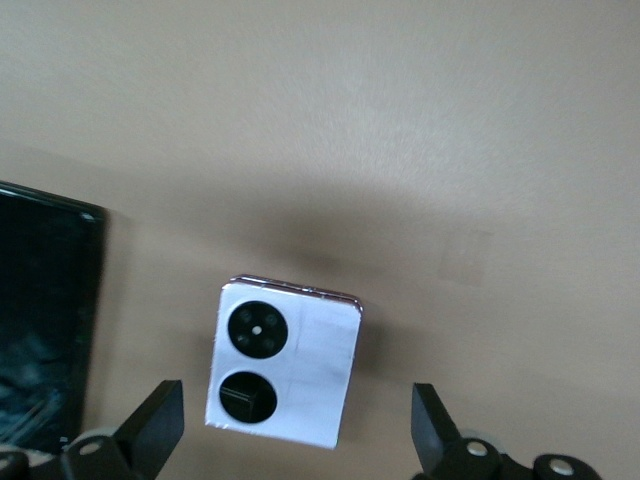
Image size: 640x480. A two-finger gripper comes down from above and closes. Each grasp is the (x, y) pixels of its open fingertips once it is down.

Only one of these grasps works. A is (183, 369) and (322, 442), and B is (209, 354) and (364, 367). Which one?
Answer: B

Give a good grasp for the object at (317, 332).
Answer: [[206, 340], [366, 370]]

